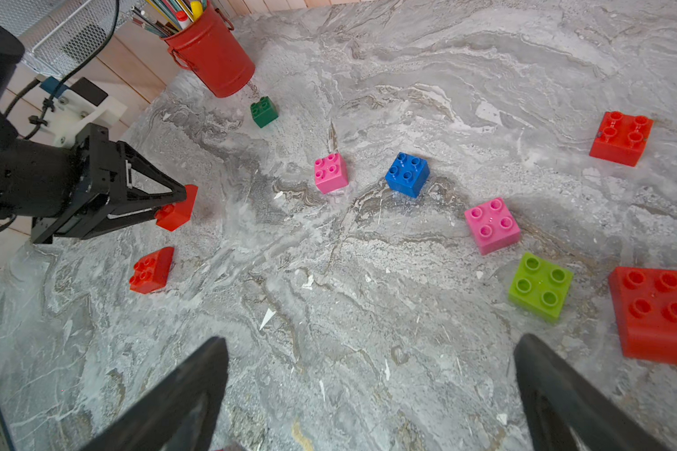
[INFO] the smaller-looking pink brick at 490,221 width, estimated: 1.3 inches
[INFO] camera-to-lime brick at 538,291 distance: 8.1 inches
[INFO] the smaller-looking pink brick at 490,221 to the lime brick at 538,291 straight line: 2.3 inches
